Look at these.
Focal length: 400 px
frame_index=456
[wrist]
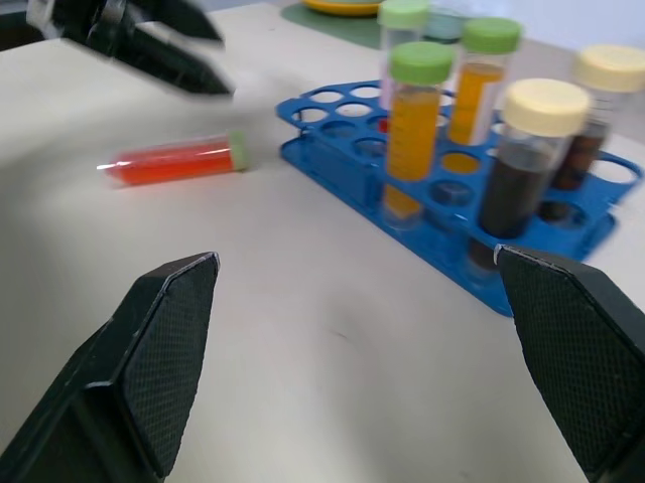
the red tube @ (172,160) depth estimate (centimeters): 31
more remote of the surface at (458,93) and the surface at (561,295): surface at (458,93)
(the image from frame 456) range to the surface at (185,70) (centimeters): 26
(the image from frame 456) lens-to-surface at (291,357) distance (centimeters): 20
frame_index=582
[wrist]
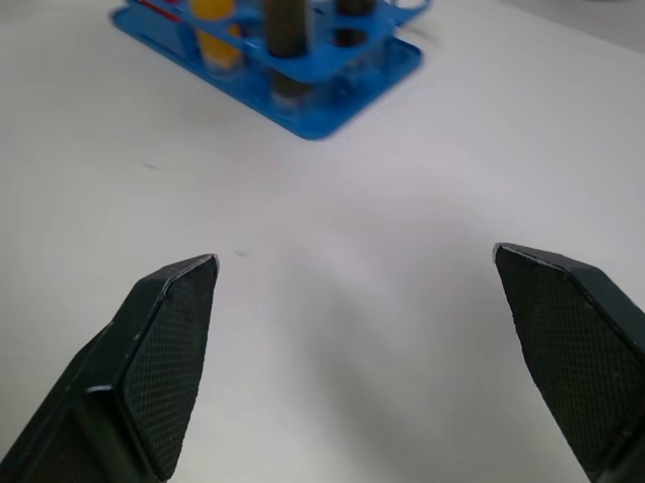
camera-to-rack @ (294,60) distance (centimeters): 23
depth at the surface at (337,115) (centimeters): 26
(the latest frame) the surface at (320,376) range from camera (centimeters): 16
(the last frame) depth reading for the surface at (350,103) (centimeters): 27
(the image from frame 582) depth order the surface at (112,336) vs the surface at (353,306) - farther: surface at (353,306)
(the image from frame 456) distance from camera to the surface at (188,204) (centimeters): 30
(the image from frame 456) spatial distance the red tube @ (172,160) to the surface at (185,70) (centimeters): 8
